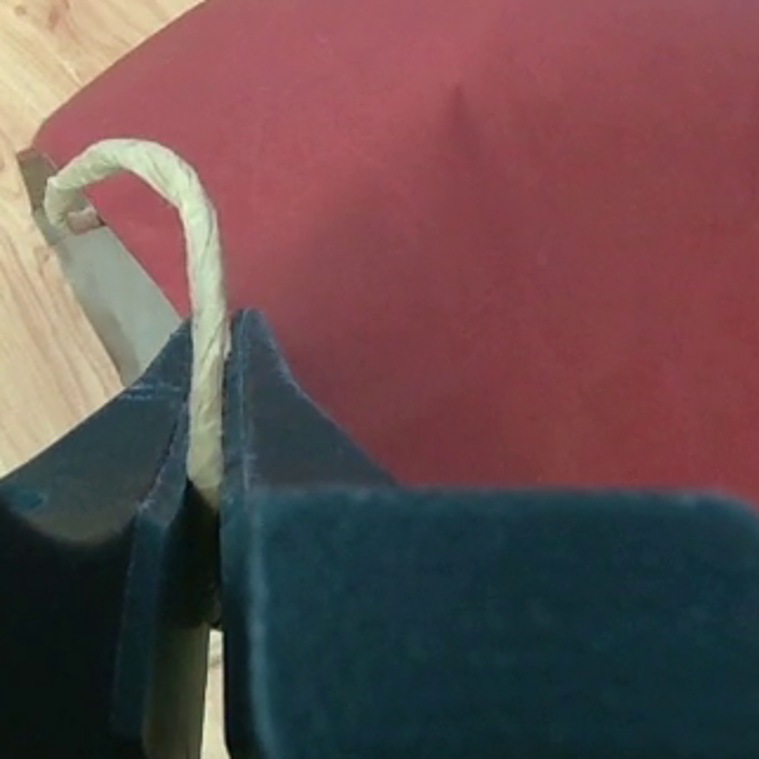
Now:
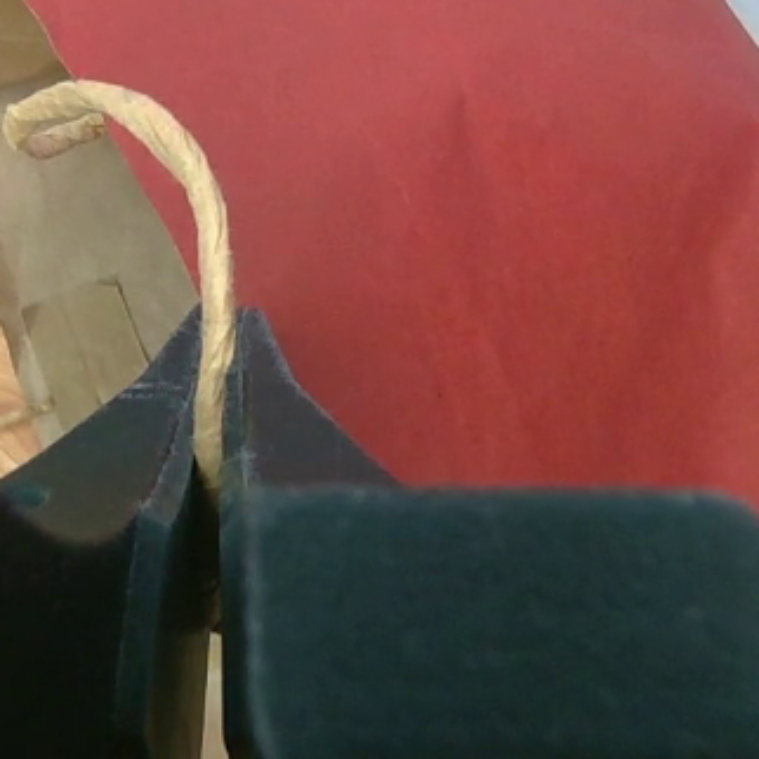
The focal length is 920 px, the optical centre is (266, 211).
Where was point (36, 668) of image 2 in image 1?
on the gripper
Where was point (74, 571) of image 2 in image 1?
on the gripper
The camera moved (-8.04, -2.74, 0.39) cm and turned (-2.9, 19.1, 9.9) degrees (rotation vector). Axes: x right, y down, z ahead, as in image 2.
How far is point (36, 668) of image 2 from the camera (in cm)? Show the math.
Same point in image 1: it moves with the camera, so can't triangulate
Estimated depth ~ 4.2 cm
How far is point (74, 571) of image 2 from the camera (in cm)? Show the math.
Same point in image 1: it moves with the camera, so can't triangulate
Estimated depth ~ 4.4 cm
